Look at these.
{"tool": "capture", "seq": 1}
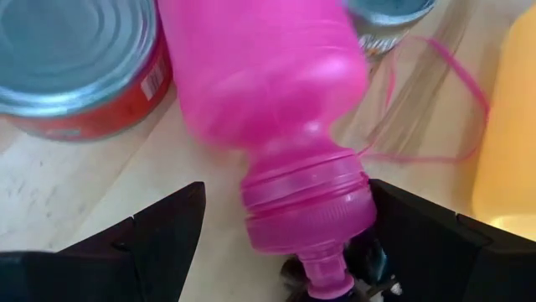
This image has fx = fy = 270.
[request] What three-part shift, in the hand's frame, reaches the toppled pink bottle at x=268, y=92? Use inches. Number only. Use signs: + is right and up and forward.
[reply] (-0.4, 1.7, -0.3)
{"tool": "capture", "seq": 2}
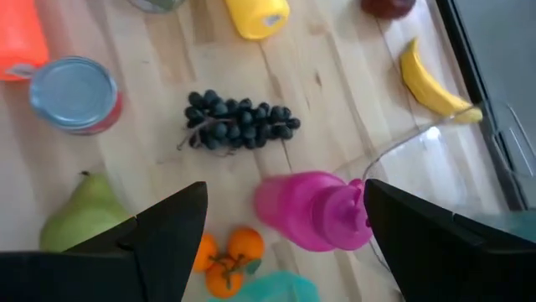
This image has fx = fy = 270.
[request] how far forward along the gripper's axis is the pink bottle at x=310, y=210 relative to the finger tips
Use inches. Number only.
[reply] 3.6
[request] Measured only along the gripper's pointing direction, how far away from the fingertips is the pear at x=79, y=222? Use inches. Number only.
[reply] 4.6
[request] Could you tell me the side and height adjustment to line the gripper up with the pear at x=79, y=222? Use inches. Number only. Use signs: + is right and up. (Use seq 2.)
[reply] (-7.3, -3.8)
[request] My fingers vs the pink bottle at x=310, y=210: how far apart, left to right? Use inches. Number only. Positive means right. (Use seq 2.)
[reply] 0.9
